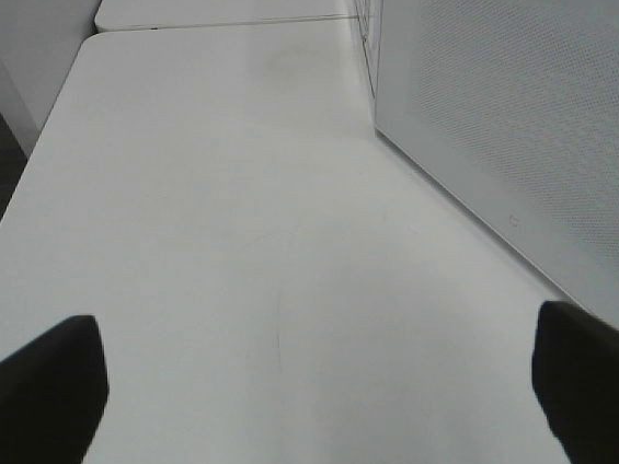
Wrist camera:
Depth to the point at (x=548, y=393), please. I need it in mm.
117 millimeters.

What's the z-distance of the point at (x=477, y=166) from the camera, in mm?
425 millimeters.

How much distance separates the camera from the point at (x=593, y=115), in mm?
311 millimeters.

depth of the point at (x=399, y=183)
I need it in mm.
501 millimeters.

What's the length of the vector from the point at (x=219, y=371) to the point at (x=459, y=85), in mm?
272 millimeters.

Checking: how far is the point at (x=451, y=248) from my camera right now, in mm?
451 millimeters.

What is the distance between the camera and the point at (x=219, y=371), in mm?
392 millimeters.

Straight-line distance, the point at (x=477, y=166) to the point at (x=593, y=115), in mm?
120 millimeters.

